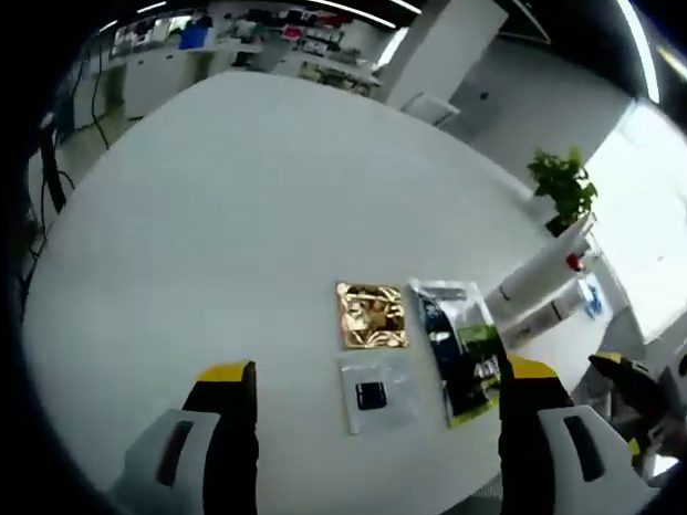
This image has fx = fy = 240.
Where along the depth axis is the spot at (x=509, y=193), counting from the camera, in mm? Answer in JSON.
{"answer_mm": 744}
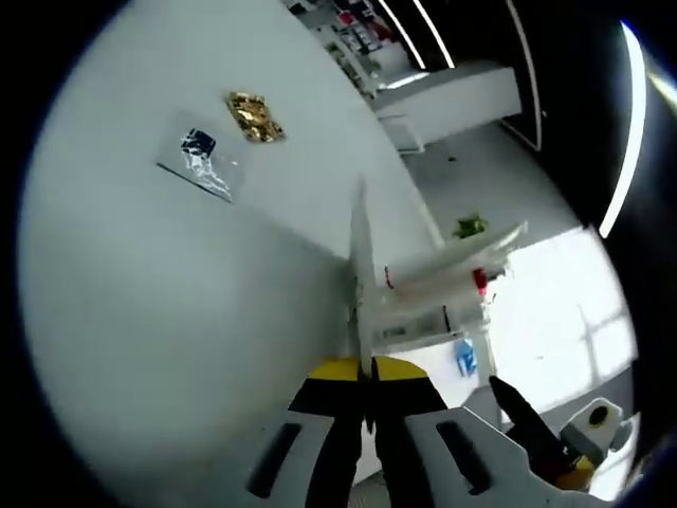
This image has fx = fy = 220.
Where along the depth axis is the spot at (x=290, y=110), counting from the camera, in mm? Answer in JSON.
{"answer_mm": 228}
